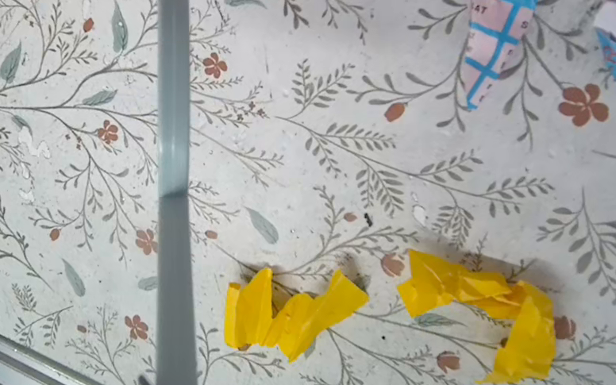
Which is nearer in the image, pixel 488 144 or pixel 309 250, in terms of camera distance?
pixel 488 144

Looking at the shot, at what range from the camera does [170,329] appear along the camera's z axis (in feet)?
0.312

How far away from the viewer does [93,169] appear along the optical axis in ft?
1.125

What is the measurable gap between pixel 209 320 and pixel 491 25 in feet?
0.759

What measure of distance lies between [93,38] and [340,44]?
15.6 cm

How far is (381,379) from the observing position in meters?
0.341

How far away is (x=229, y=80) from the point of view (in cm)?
30.5

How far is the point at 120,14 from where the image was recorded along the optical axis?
306mm

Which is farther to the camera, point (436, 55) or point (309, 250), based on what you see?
point (309, 250)

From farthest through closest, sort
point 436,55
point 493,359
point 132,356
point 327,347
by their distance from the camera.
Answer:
1. point 132,356
2. point 327,347
3. point 493,359
4. point 436,55

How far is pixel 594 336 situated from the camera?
1.005ft

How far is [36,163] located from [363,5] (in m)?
0.243

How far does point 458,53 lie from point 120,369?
301 mm

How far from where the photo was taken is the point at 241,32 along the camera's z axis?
0.295m

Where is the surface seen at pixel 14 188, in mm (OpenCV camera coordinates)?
(-218, -1, 363)

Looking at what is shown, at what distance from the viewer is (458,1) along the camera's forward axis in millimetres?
271

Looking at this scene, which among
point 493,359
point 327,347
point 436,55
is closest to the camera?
point 436,55

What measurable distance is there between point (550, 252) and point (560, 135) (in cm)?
5.5

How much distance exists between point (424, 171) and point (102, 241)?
21.5cm

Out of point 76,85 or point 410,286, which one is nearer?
point 410,286

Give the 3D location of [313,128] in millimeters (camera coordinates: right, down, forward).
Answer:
(1, -34, 303)

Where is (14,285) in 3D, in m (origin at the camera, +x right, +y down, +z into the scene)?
(-0.230, 0.070, 0.390)

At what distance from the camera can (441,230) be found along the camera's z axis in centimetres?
30.6
